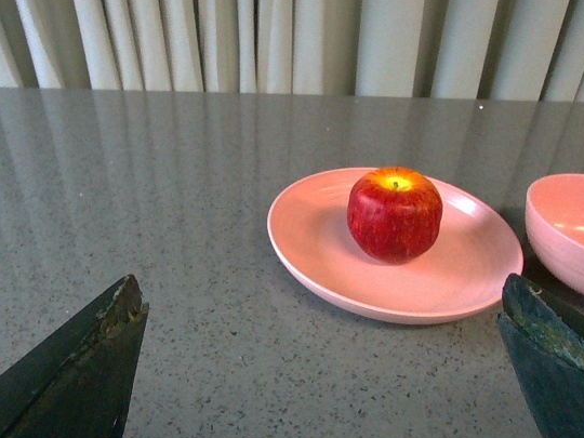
Am I, at my fingertips, closer than 90 cm to the bowl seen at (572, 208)? Yes
Which vertical way does the arm shift, in its camera's picture, to aim straight at the plate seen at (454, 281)? That's a move down.
Fingertips: closer than 12 cm to the apple? No
What's the camera's distance to the plate? Round it. It's about 32 cm away.
lateral delta fingertips to the plate
Round it. About 12 cm right.
